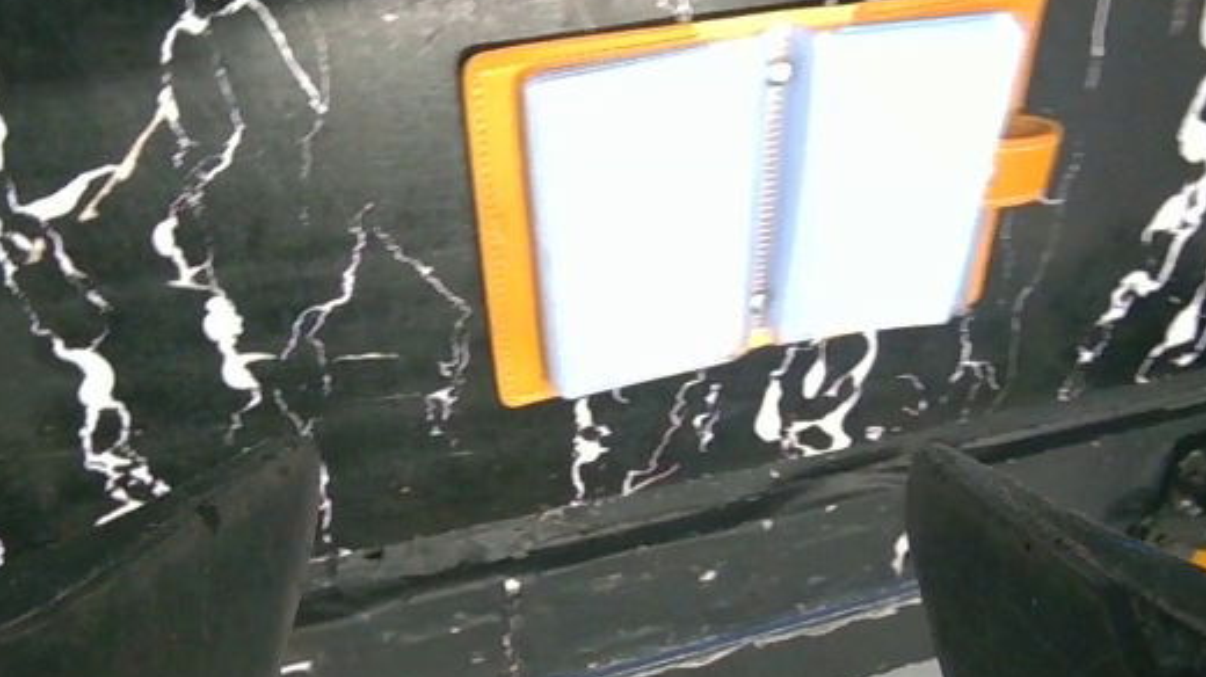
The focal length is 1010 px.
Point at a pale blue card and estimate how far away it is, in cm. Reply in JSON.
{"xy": [643, 128], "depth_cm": 24.6}
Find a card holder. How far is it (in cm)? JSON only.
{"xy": [745, 172], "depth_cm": 26.2}
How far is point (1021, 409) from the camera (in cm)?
38.2
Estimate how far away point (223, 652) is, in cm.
11.7
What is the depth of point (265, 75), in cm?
21.8
